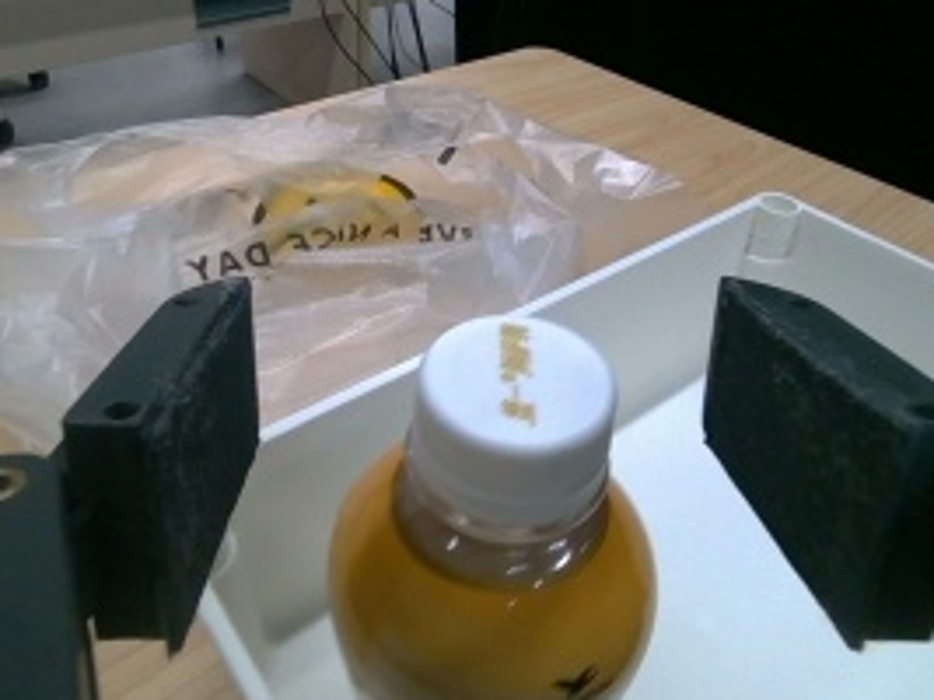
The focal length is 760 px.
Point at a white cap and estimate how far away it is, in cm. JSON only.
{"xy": [519, 397], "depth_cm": 10.8}
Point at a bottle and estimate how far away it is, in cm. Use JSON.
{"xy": [491, 561], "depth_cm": 12.8}
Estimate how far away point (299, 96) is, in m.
1.999
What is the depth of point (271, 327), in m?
0.235
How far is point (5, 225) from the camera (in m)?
0.294
